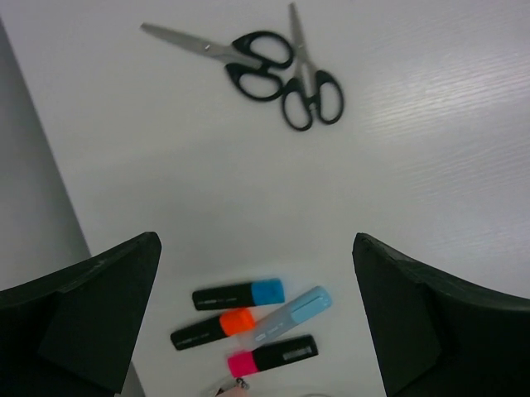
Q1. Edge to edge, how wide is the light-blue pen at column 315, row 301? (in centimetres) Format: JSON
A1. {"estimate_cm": 2.4}

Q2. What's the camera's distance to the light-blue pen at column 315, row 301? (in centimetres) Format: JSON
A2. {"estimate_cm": 33.8}

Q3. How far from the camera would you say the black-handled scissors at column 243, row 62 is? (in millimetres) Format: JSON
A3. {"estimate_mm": 311}

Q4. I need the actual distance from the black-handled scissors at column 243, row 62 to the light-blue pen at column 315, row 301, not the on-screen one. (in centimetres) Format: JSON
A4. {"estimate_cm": 25.2}

